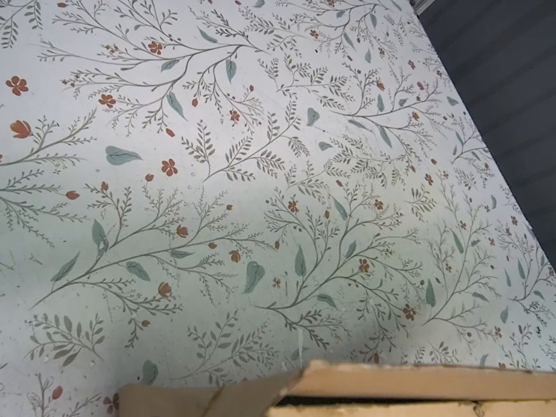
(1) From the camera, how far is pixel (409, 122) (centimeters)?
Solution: ~60.2 cm
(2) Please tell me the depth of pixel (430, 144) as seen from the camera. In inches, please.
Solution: ~24.1 in
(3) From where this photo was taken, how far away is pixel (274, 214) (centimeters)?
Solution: ~37.9 cm
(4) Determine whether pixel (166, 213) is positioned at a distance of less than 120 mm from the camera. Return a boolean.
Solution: false
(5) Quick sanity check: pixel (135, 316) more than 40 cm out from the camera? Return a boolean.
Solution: false
